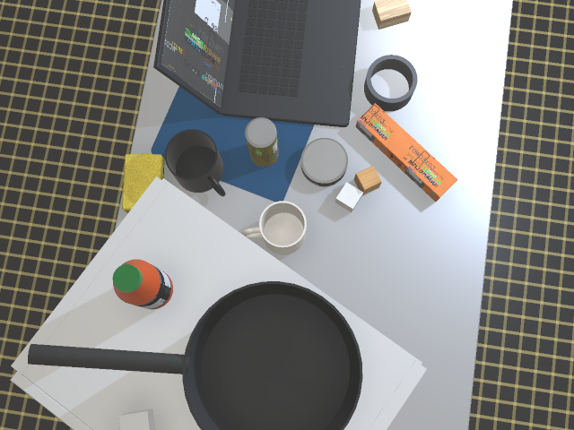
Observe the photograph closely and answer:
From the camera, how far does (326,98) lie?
131.6 cm

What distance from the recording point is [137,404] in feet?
2.921

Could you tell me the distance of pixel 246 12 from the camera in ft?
4.430

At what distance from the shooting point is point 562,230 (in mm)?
2214

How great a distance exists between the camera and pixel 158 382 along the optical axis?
2.937 feet

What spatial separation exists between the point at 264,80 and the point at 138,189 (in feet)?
1.015

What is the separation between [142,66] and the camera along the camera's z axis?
2.337 m

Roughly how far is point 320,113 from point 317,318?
0.519 m

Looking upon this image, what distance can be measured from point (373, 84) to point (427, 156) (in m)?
0.180

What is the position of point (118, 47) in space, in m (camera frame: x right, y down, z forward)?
(-0.560, -0.560, 2.351)

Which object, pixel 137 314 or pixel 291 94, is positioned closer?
pixel 137 314

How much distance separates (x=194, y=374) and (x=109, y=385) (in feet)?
0.425

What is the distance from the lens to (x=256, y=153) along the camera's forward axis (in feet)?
4.002

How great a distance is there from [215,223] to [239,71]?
0.486 metres

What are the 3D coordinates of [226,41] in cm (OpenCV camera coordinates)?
(-11.3, -32.4, 132.0)

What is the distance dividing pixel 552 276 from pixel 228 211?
130.3cm

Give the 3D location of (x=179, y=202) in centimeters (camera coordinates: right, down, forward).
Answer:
(-14.2, -1.7, 93.8)

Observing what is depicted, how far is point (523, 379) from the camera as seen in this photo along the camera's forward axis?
6.994 ft

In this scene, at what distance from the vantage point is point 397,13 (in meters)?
1.318
